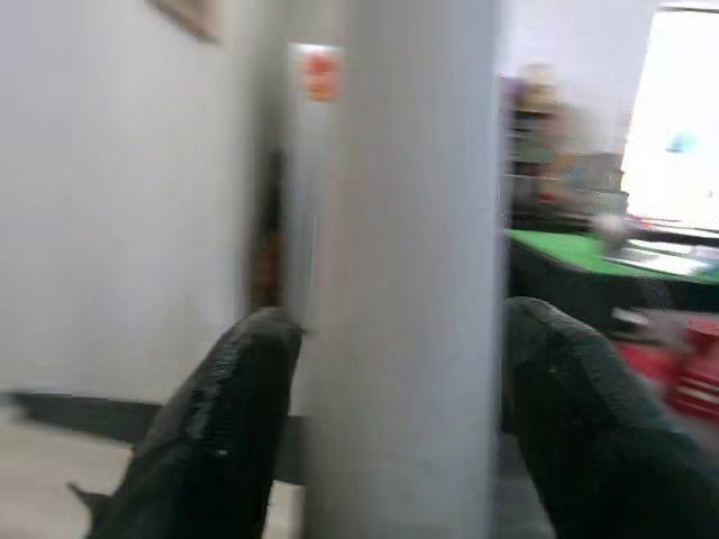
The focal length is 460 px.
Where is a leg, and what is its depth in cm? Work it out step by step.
Position in the image: (404, 282)
Opposite edges: (319, 267), (502, 271)
Size in pixels = sqrt((502 - 319)**2 + (271 - 267)**2) = 183 px
Actual size ~ 3.0 cm
Distance from the camera = focal length * actual size / size in pixels = 460 * 3.0 / 183 = 7.5 cm
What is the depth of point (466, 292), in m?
0.073
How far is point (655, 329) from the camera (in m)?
0.943
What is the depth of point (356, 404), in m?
0.072
